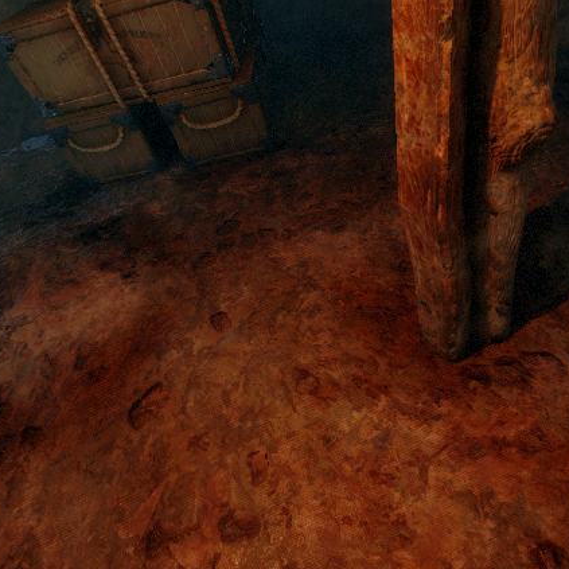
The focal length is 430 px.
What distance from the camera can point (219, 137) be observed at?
4417mm

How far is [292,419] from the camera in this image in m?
2.37

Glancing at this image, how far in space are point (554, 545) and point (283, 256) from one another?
2.33m

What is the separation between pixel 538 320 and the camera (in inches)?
96.0

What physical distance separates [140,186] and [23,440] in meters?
2.70

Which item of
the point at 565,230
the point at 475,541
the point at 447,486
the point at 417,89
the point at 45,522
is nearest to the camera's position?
the point at 417,89

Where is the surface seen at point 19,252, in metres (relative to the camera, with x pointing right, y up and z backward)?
(-2.49, 0.32, -4.16)

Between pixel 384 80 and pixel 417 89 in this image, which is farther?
pixel 384 80

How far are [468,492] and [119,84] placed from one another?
4282 millimetres

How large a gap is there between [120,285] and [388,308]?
6.95ft

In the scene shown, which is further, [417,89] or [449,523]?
[449,523]

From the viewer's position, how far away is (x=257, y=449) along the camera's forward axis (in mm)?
2329

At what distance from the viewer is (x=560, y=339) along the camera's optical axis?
231 centimetres

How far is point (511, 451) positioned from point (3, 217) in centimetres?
548

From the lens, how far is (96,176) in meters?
4.92

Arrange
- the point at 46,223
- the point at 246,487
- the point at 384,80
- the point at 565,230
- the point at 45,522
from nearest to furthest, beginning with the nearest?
the point at 246,487 < the point at 45,522 < the point at 565,230 < the point at 46,223 < the point at 384,80

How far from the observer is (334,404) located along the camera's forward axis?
2.34m

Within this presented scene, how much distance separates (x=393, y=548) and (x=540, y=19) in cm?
205

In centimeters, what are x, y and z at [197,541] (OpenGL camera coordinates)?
(-41, -121, -215)

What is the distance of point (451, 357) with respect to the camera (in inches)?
91.2

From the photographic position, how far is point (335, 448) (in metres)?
2.21

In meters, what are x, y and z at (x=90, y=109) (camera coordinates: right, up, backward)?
(-1.92, 1.75, -4.26)

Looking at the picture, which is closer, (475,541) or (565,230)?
(475,541)
